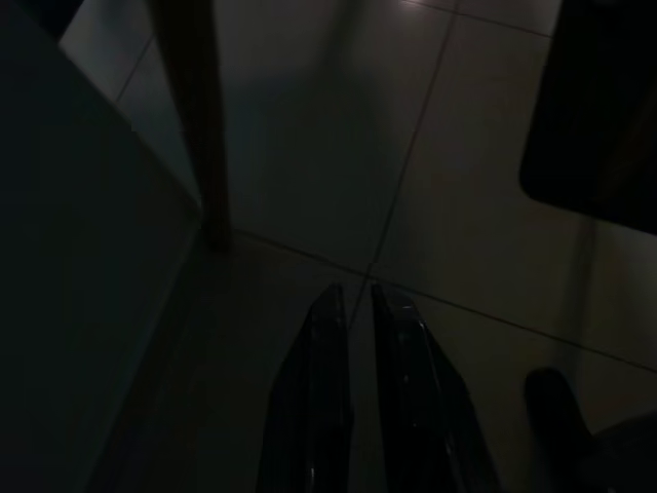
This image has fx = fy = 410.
[request] What's the camera's distance to point <275, 41>?
A: 84.2 centimetres B: 181.1 centimetres
[reply] A: 84.2 centimetres
[request] Is point <412, 317> nearer to the point the photo was taken from than point <314, 52>?
A: Yes B: No
[reply] A: Yes
[request] Between point <417, 40> and point <282, 106>, what's the distance?
A: 17.0 centimetres B: 31.2 centimetres
[reply] B: 31.2 centimetres
[request] In this picture, how far from the camera is point <502, 82>?
A: 80.4 centimetres B: 48.4 centimetres
[reply] A: 80.4 centimetres
[request] Please estimate how far point <412, 317> lies from point <419, 149>.
A: 157.9 centimetres B: 34.1 centimetres C: 15.8 centimetres D: 73.4 centimetres
[reply] D: 73.4 centimetres
[request] Is point <419, 149> more distant from the camera than 200 centimetres?
A: Yes B: No
[reply] B: No
[request] Find the real distance, not the image one, between point <314, 52> and point <502, 82>.
A: 38.2 centimetres B: 62.9 centimetres
[reply] A: 38.2 centimetres
[request] Give me the depth of point <282, 106>.
A: 80.5 centimetres B: 17.9 centimetres C: 38.0 centimetres D: 8.5 centimetres
[reply] A: 80.5 centimetres
